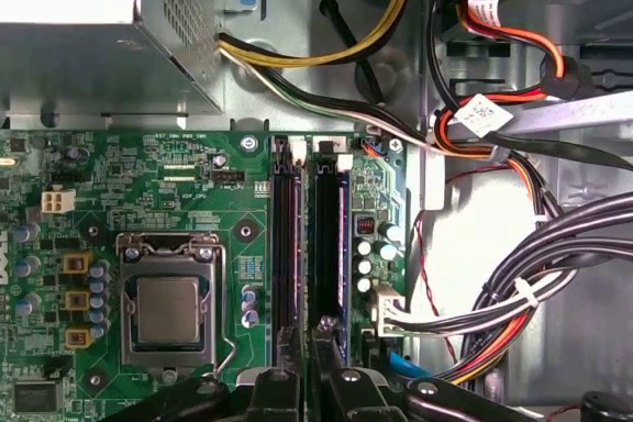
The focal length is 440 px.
<question>Let's figure out how wide the square metal CPU at (167, 299) is.</question>
<answer>3.0 cm</answer>
<question>What distance separates the well-lit motherboard from the camera?</question>
<answer>21.4 cm</answer>
